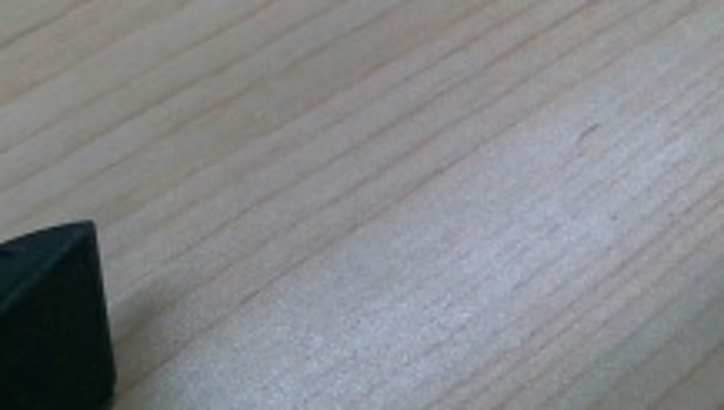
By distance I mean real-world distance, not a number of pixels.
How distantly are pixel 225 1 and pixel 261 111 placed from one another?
3.1 cm

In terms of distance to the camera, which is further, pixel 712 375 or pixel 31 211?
pixel 31 211

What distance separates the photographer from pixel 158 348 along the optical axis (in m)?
0.122

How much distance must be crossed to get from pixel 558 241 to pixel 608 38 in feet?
0.161

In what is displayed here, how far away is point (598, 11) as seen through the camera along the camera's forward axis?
153 mm

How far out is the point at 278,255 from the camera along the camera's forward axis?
0.130 metres

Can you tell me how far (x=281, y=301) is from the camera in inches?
4.93

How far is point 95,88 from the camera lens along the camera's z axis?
0.488ft

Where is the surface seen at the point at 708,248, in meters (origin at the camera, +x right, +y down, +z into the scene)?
(0.061, 0.008, 0.126)

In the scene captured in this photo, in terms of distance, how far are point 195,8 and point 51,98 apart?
35 mm

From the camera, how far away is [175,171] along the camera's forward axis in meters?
0.138

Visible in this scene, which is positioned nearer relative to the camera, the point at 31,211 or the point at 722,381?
the point at 722,381

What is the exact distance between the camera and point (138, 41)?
0.154m

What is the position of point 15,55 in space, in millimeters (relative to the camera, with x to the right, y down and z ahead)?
(-73, -32, 154)

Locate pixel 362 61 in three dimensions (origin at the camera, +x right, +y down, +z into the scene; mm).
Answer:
(0, -30, 149)

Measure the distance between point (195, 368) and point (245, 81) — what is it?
0.059 meters

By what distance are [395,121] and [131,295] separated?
2.30 inches

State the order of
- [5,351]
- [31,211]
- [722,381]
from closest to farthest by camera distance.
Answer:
1. [5,351]
2. [722,381]
3. [31,211]

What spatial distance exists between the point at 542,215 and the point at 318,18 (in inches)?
2.52

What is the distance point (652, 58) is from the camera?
0.146 metres

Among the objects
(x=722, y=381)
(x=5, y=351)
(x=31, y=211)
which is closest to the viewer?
(x=5, y=351)

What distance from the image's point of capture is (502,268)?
12.6 cm

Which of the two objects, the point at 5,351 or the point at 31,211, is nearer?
the point at 5,351
